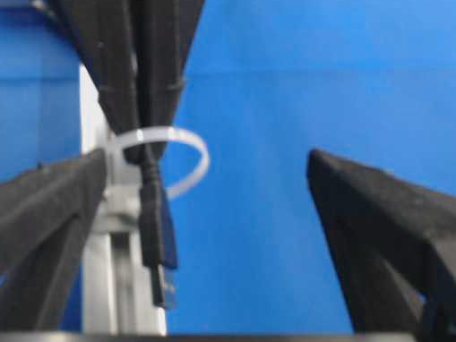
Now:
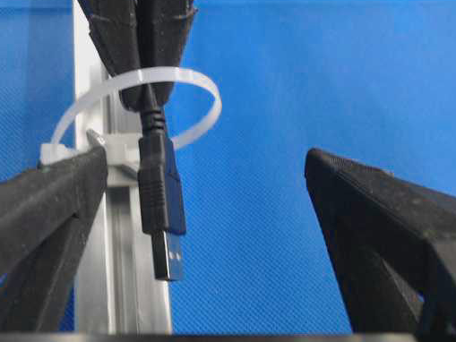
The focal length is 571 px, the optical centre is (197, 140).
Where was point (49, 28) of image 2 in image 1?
[58, 94]
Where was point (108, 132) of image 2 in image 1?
[112, 184]
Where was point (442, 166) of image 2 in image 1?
hidden
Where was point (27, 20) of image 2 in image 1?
[39, 87]
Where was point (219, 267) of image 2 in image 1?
[210, 306]
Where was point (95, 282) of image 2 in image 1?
[99, 316]
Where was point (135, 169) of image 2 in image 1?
[135, 216]
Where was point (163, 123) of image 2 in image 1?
[159, 175]
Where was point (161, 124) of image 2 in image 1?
[157, 176]
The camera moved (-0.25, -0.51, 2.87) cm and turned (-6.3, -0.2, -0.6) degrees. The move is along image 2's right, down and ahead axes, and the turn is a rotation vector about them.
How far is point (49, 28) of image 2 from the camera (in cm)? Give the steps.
Same point in image 1: (58, 94)
Lens distortion: small
Without the rotation = (58, 94) rotated by (6.3, 0.2, 0.6) degrees = (59, 29)
Shift in x = 59 - 49 = 10 px
Pixels from centre = 59 - 197 = -138 px
Depth = (focal length × move right - pixels from centre × move ahead) / shift = (571 × (-0.25) - (-138) × 2.87) / 10 = (-142.75 - (-396.06)) / 10 = 253.31 / 10 = 25.3 cm
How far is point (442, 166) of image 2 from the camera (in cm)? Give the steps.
Same point in image 1: hidden, so can't triangulate
Depth ≈ 24.5 cm
